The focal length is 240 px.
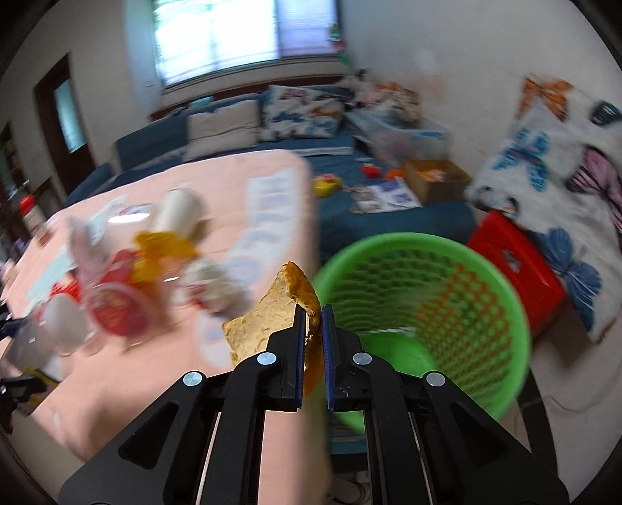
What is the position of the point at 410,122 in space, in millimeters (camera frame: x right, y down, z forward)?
(538, -709, 1116)

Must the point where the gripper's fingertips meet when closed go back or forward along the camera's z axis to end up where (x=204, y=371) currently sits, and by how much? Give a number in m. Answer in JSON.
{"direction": "forward", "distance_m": 0.063}

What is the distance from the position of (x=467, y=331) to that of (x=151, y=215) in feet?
1.682

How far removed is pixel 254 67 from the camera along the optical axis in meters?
1.909

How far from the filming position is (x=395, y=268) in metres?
0.339

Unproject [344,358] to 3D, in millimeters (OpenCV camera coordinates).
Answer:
(11, 39, 81)

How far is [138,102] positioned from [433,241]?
254.9cm

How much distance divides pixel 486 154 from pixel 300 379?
1022 mm

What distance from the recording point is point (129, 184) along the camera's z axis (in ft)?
1.895

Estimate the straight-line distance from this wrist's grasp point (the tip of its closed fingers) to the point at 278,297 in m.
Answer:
0.027

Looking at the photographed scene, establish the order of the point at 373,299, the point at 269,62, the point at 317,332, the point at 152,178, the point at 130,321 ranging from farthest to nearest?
1. the point at 269,62
2. the point at 152,178
3. the point at 373,299
4. the point at 130,321
5. the point at 317,332

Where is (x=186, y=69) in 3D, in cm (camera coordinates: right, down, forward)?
(-143.3, -203.8, 181.8)

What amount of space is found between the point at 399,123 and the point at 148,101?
233.1 centimetres

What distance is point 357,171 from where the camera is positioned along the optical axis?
1.108 m

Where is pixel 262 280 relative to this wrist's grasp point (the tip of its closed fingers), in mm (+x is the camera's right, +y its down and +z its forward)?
(-61, -2, 145)

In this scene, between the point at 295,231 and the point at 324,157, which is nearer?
the point at 295,231

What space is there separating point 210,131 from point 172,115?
1.603ft

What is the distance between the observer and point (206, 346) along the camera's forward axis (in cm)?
21.3

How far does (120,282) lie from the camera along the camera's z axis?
18.7 centimetres

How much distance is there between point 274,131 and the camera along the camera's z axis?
62.92 inches

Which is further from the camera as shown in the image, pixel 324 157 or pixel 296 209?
pixel 324 157

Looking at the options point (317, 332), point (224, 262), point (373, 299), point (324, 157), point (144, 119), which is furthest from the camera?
point (144, 119)

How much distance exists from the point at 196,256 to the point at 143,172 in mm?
1979

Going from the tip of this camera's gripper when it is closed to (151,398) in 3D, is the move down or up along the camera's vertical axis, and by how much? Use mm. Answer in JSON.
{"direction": "down", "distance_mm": 111}

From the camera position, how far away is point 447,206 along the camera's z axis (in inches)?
33.49

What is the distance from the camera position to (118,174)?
5.564ft

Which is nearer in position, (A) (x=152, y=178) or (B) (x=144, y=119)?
(A) (x=152, y=178)
